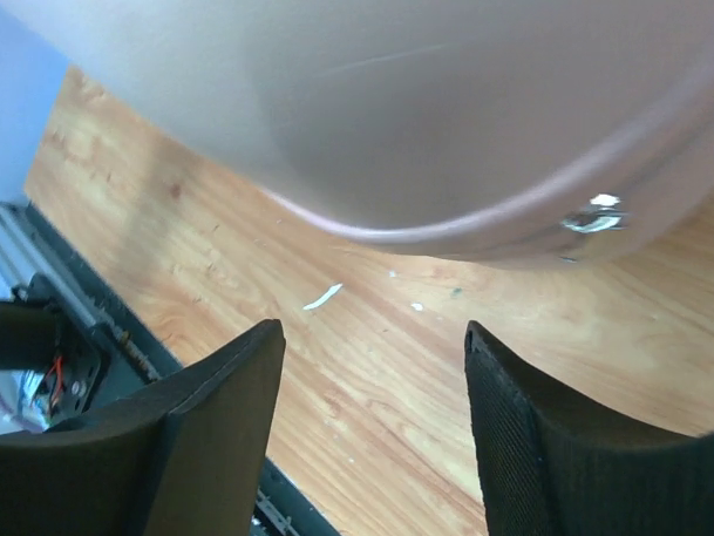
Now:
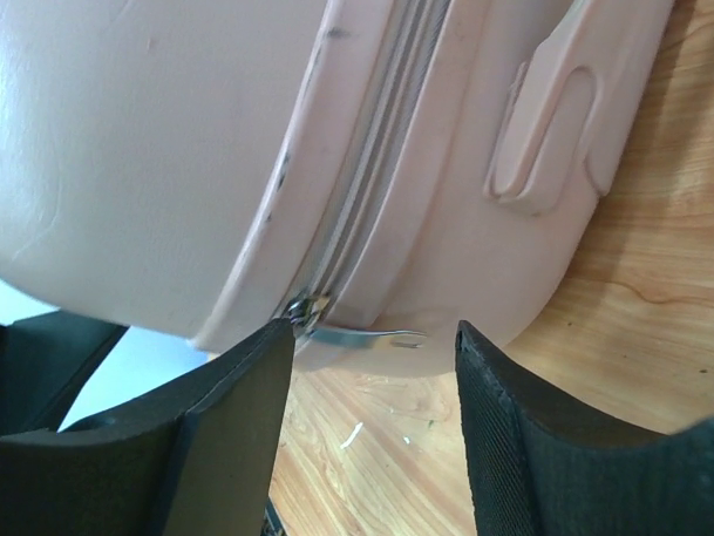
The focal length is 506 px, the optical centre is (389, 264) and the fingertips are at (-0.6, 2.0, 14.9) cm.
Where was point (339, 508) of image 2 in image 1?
[304, 371]
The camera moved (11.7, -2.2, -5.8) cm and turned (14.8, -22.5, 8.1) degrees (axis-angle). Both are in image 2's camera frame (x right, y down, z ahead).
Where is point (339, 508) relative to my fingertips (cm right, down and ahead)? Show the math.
In image 1: (304, 371)
Lens distortion: small
With the camera's turn undone = (304, 371) rotated by (-14.8, 22.5, -8.1) degrees = (536, 521)
Disparity in x = 536 - 339 = 197 px
Pixels from centre = 536 - 389 = 147 px
Depth = (focal length * move right - pixels from centre * move ahead) / disparity = (506 * 11.7 - 147 * (-5.8)) / 197 = (5920.2 - (-852.6)) / 197 = 6772.8 / 197 = 34.4 cm
Right of the camera = (x - centre x) * depth / focal length = (339 - 389) * 34.4 / 506 = -3.4 cm
Down from the camera = (y - centre y) * depth / focal length = (508 - 264) * 34.4 / 506 = 16.6 cm
Offset = (right, down, depth) - fingertips = (-3.4, 16.6, 34.4) - (-0.6, 2.0, 14.9) = (-2.8, 14.6, 19.5) cm
Would closing now pinch that exact spot? no
